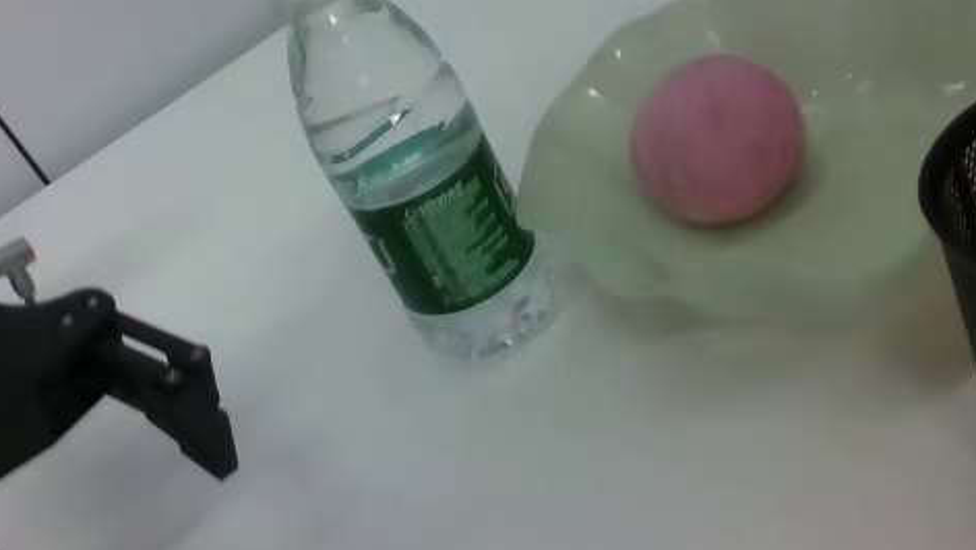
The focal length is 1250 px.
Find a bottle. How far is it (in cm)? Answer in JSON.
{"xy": [395, 139], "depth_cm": 43.5}
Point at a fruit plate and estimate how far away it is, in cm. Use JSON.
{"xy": [892, 29], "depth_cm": 50.9}
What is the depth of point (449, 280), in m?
0.466
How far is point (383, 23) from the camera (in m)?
0.432
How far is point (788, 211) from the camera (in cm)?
48.1
